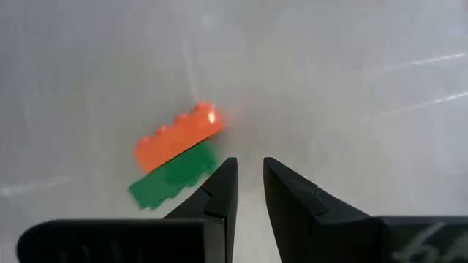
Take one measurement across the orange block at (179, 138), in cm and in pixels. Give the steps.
Physical span ≈ 2.1 cm
Edge pixels: (171, 123), (186, 149)
Apparent span = √((186 − 171)² + (149 − 123)²) = 30 px
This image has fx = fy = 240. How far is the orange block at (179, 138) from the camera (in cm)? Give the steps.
Depth = focal length × physical span / apparent span = 240 × 2.1 / 30 = 16.8 cm
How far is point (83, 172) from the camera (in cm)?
20.4
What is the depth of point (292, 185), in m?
0.077
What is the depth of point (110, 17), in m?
0.203
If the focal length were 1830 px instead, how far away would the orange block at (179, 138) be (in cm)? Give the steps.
Depth = focal length × physical span / apparent span = 1830 × 2.1 / 30 = 128.1 cm
